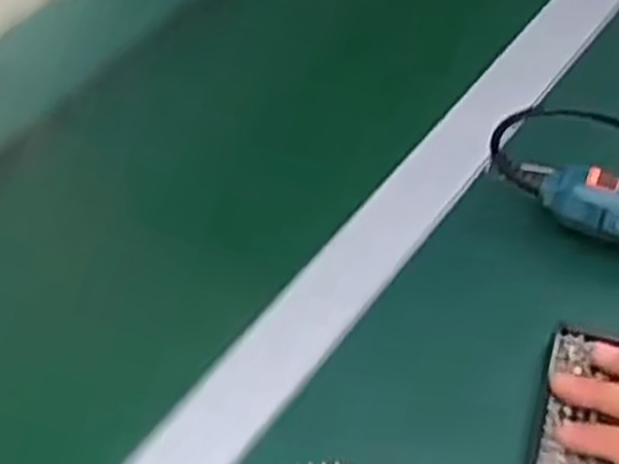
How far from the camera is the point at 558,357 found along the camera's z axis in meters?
0.501

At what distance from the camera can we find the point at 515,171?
1.857 feet

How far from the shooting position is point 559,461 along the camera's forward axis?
46.6cm

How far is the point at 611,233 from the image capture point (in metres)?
0.537

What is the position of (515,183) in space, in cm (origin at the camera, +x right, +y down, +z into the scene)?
(11.8, -2.8, 56.6)

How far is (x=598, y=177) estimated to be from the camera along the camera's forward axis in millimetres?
545

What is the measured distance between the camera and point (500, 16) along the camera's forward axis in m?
1.055

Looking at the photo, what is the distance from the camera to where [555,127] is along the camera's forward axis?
53.9cm

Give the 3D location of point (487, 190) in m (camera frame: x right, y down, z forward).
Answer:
(0.103, -0.024, 0.570)

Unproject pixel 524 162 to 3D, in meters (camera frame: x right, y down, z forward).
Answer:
(0.123, -0.040, 0.565)

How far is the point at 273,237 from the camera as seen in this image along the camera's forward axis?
1.178 metres

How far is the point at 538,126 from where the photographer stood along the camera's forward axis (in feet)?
1.774
